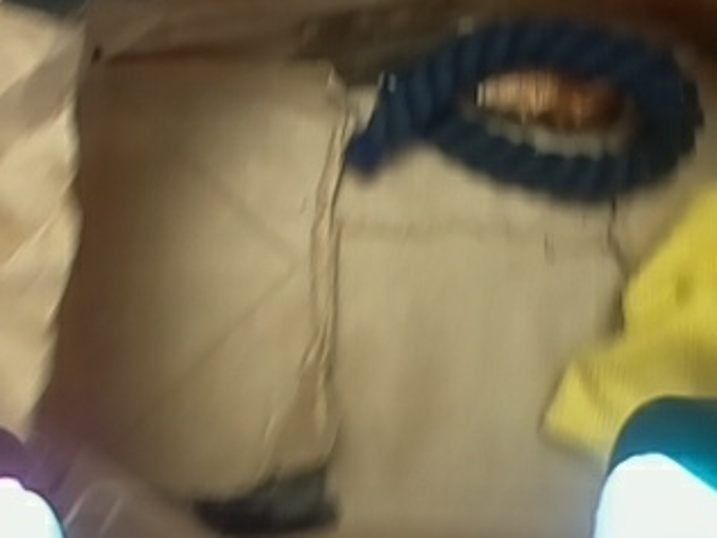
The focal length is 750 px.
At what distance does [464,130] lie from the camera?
0.824ft

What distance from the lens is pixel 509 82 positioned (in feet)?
0.780

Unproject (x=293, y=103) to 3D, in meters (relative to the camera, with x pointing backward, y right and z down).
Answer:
(-0.258, -0.022, -0.058)

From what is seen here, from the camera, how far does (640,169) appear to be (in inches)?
9.60

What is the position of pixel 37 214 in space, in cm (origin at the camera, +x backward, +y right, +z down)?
(-16.8, -7.4, -1.2)

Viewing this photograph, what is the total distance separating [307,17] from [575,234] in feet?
0.389

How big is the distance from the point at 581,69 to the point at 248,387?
0.484 feet

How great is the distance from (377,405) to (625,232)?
4.02 inches

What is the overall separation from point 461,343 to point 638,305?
5.8 cm

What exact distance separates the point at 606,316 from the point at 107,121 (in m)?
0.186

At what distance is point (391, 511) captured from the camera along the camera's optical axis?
0.255m

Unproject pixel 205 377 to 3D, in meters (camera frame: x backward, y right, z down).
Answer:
(-0.254, -0.052, 0.037)

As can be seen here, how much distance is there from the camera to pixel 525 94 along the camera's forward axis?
23.9 cm

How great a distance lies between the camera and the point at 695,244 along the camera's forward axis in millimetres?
247

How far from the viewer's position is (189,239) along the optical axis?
256mm

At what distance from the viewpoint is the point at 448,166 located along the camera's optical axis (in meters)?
0.261

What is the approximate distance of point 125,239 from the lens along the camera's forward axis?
256mm

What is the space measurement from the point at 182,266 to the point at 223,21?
0.085m
